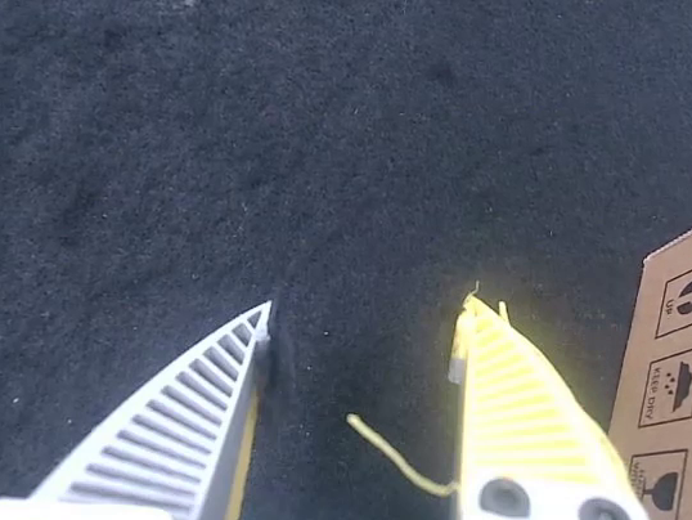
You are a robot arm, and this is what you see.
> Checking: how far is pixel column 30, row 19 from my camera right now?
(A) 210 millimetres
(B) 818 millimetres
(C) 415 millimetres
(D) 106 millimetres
A
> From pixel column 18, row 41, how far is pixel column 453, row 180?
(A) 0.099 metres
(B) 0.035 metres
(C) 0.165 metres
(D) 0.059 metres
C
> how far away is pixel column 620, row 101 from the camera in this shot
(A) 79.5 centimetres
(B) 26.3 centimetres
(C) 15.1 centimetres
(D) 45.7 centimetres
B
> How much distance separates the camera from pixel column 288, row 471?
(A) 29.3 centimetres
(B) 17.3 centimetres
B
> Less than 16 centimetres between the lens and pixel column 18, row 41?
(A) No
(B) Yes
A
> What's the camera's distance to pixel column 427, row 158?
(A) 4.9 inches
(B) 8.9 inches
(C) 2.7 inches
B
